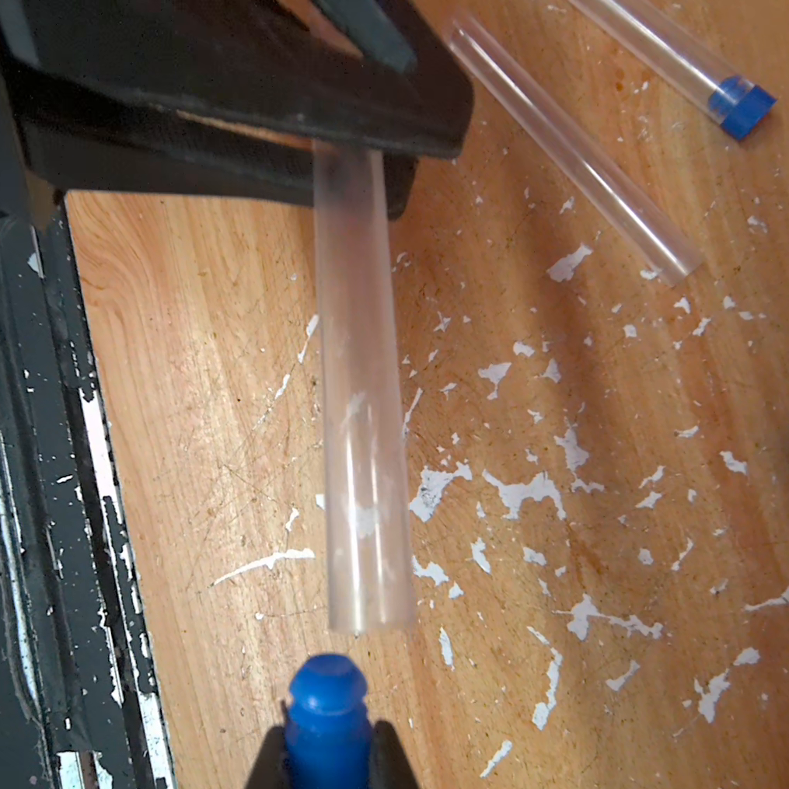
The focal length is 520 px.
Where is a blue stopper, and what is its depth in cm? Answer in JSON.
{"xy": [329, 733], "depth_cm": 8.6}
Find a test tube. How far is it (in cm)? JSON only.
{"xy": [573, 150], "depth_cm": 23.0}
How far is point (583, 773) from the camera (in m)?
0.218
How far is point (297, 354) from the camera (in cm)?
24.7
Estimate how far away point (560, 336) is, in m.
0.227
